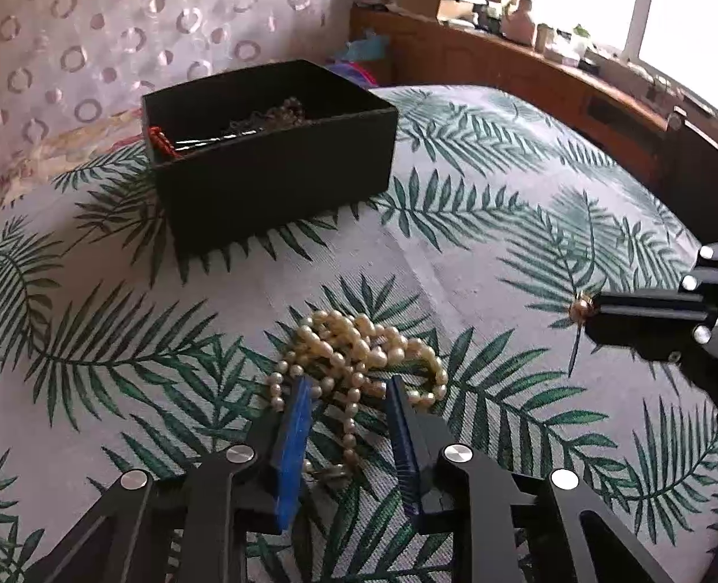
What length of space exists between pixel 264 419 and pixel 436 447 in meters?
0.046

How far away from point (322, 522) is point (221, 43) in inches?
83.24

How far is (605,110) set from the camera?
2.889 feet

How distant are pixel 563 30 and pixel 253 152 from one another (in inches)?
71.15

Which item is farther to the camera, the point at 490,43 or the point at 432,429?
the point at 490,43

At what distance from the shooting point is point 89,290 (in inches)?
5.91

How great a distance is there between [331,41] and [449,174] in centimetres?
211.2

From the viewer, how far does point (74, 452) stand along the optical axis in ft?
0.323

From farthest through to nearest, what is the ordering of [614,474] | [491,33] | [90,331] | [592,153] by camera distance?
[491,33] → [592,153] → [90,331] → [614,474]

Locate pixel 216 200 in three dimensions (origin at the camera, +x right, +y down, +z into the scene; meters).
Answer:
(-0.066, -0.042, 0.151)

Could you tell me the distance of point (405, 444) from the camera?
8.3 cm

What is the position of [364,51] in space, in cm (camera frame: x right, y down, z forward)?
(3.7, -123.3, 152.0)

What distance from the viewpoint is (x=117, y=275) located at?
0.158 meters

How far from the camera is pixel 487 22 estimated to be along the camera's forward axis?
4.351 ft

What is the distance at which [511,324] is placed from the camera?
0.515 feet

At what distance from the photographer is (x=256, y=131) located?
0.230 m

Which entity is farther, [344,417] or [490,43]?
[490,43]

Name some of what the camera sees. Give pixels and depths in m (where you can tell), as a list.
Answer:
- heaped cream pearl necklace [359,361]
- black box [274,178]: 0.160 m
- bed [466,262]: 0.180 m
